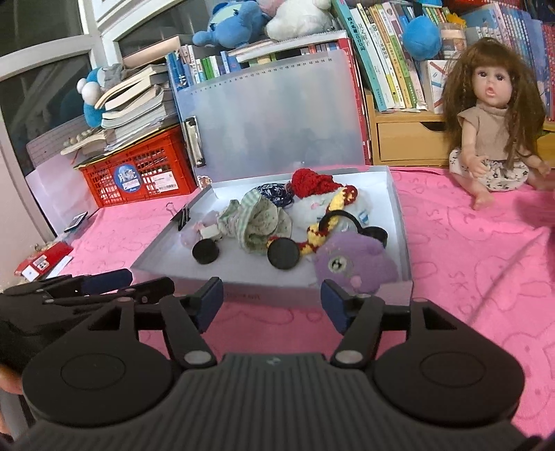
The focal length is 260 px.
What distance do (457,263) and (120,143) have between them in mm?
620

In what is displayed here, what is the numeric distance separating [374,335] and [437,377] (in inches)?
0.97

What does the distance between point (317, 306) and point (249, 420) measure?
176 mm

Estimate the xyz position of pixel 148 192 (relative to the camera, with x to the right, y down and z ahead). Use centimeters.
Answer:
(-29.8, -6.8, 55.9)

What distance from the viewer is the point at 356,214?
0.259 m

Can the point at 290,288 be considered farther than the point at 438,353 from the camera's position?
Yes

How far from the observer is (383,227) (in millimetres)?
272

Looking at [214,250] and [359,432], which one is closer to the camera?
[359,432]

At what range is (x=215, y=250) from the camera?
0.300 m

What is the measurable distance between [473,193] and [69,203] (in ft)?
2.875

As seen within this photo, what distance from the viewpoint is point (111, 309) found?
2.90 inches

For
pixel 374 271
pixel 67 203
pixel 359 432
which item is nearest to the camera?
pixel 359 432

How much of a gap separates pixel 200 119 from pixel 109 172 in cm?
32.1

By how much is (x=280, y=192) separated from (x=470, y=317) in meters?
0.283

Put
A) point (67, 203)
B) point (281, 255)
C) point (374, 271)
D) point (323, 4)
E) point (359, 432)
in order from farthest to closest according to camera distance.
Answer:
point (67, 203), point (323, 4), point (281, 255), point (374, 271), point (359, 432)

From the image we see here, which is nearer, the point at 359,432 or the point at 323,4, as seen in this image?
the point at 359,432

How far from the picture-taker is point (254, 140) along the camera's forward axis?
17.47 inches

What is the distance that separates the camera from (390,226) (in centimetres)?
27.2

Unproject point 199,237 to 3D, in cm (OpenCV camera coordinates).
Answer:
(-10.1, 2.1, 33.5)

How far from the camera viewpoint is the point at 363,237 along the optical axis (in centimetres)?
22.4

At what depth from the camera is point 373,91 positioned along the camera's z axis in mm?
391

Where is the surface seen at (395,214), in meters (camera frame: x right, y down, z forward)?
(0.138, -0.007, 0.272)

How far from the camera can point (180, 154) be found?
0.492 m
